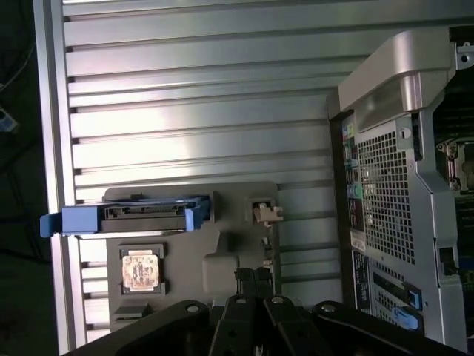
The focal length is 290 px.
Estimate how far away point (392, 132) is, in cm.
24.7
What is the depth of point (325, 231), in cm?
37.3
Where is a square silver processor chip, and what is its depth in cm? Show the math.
Pixel: (141, 267)
Edges: (140, 251), (141, 291)
Size in pixels = √((141 - 140)² + (291 - 251)²) = 40 px
True size ≈ 4.8 cm
Depth = focal length · true size / size in pixels = 290 · 4.8 / 40 = 34.8 cm
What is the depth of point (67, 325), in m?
0.368
